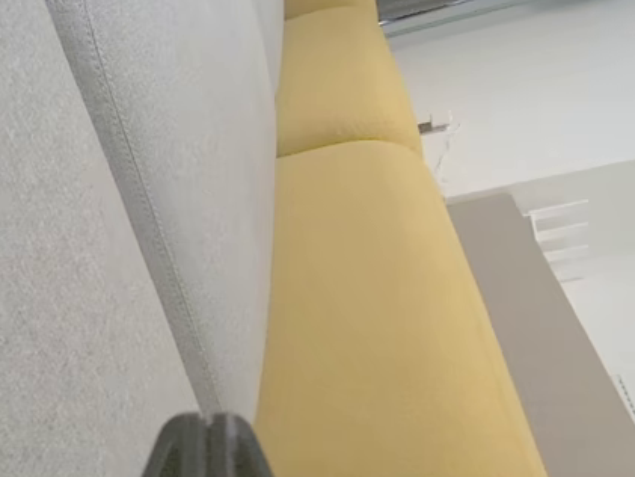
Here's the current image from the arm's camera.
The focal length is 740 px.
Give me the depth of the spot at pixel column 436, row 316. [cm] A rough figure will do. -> 112 cm.
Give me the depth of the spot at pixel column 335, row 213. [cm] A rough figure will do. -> 146 cm.
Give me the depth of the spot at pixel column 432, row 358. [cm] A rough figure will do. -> 103 cm.
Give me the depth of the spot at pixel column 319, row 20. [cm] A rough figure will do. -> 274 cm.
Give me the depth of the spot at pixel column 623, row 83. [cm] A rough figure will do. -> 260 cm.
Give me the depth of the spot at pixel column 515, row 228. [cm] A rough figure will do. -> 195 cm.
